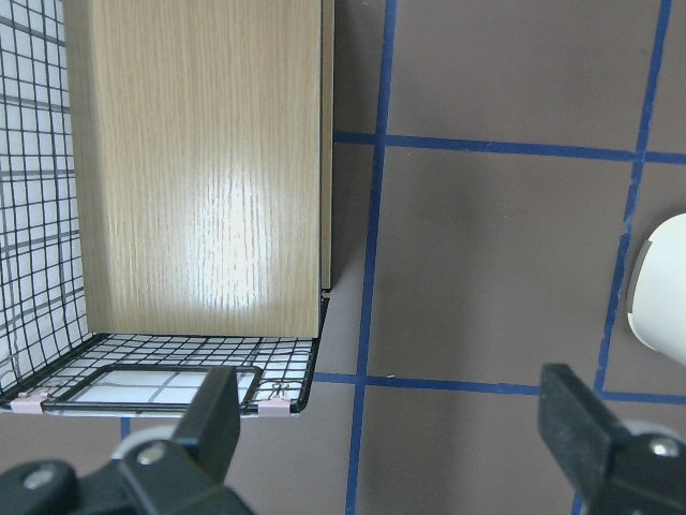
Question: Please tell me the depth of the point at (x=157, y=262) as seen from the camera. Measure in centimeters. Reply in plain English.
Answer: 40.4 cm, roughly.

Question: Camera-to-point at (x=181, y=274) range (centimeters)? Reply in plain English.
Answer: 40.4 cm from the camera.

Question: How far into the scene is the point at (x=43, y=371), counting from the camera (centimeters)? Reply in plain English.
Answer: The point at (x=43, y=371) sits about 36.7 cm away.

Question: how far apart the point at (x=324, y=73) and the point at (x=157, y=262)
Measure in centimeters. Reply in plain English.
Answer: About 20.3 cm apart.

